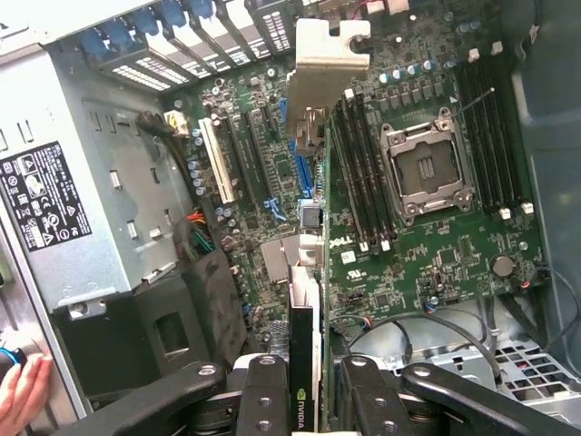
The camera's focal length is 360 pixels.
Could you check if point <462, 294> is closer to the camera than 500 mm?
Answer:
yep
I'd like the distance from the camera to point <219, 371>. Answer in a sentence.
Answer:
It's roughly 97 mm from the lens.
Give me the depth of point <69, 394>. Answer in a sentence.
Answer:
It's 262 mm away.
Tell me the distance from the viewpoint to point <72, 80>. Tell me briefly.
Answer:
Close to 239 mm.
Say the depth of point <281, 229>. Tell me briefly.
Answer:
About 372 mm from the camera.
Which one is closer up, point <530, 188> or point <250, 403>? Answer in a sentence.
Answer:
Point <250, 403> is nearer the lens.
